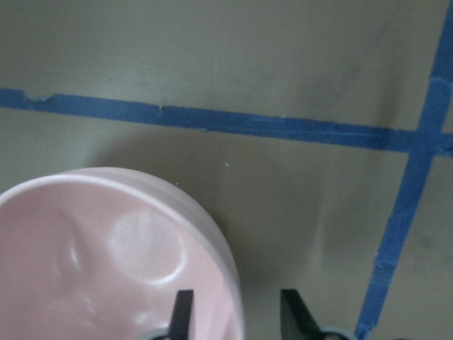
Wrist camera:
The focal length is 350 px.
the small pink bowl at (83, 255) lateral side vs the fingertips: left
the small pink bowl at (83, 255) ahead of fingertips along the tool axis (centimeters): 4.4
